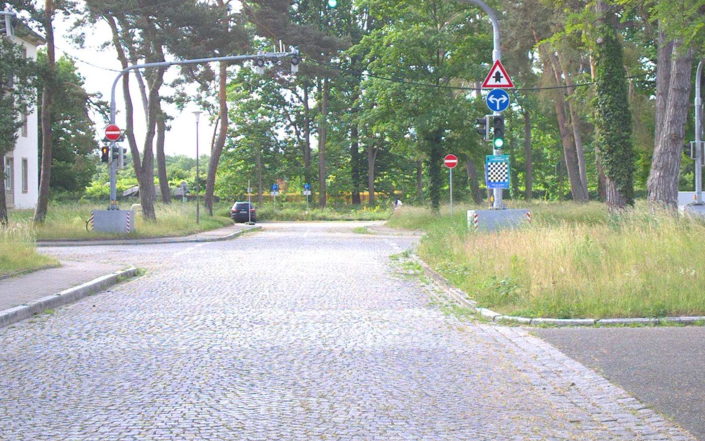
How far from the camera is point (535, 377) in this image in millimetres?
12400

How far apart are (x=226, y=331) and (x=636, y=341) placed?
450 centimetres

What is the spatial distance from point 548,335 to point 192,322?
427 centimetres

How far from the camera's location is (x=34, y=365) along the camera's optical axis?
12842 millimetres

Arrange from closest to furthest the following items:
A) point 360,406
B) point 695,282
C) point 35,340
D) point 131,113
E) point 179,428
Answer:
point 179,428 → point 360,406 → point 35,340 → point 695,282 → point 131,113

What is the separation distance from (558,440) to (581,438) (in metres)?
0.25

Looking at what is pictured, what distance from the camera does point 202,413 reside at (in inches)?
384

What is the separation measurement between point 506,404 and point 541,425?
87 centimetres

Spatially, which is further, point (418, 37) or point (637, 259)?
point (418, 37)

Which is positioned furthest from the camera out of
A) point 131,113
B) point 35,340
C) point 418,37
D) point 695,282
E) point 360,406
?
point 418,37

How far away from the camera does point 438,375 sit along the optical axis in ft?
40.1

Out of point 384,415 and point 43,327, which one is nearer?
point 384,415

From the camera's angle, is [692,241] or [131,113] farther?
[131,113]

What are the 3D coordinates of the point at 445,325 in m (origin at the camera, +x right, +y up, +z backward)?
(1.09, -1.22, -16.63)

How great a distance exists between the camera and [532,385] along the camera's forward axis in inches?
457

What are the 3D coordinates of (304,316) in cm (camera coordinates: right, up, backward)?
(-59, -119, -1751)

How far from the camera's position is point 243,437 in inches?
350

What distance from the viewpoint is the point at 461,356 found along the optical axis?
13456 mm

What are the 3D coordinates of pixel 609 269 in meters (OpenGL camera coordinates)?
(3.84, -0.73, -21.19)

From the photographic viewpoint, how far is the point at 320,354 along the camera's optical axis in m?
13.3

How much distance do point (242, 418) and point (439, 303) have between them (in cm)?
1144

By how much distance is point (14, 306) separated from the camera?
18.9 m

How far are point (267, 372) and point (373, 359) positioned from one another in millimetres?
1420
